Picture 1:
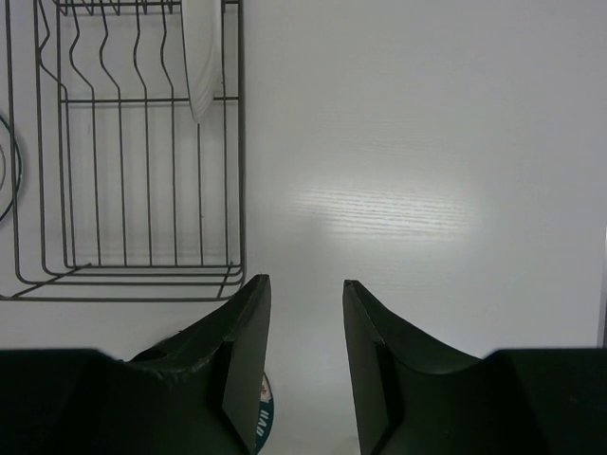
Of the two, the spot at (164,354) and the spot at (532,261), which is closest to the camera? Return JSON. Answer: {"estimate": "spot at (164,354)"}
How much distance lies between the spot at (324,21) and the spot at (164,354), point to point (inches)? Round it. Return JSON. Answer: {"estimate_in": 18}
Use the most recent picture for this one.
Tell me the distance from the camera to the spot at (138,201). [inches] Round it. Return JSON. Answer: {"estimate_in": 18}
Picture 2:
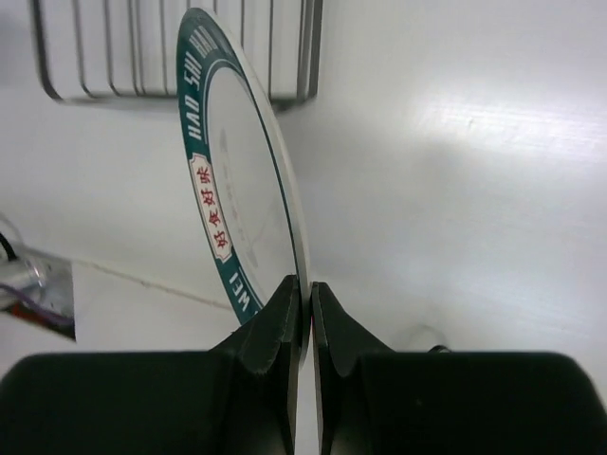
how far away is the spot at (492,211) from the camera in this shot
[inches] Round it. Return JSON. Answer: {"estimate_in": 13}
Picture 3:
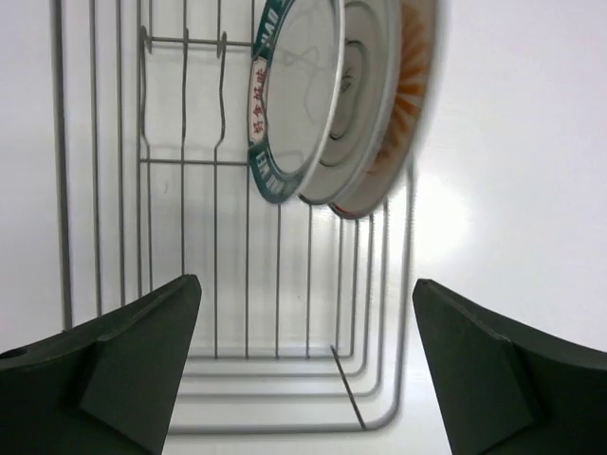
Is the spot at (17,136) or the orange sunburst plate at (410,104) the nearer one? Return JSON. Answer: {"estimate": "orange sunburst plate at (410,104)"}
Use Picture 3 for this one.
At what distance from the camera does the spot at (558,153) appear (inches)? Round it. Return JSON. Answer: {"estimate_in": 16}
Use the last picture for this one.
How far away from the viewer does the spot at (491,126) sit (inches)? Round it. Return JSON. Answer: {"estimate_in": 15}
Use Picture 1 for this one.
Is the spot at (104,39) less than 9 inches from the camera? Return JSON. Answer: {"estimate": false}
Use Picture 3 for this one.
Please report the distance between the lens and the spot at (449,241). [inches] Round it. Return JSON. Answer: {"estimate_in": 16}
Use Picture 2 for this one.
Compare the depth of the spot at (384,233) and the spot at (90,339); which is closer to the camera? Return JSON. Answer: {"estimate": "spot at (384,233)"}
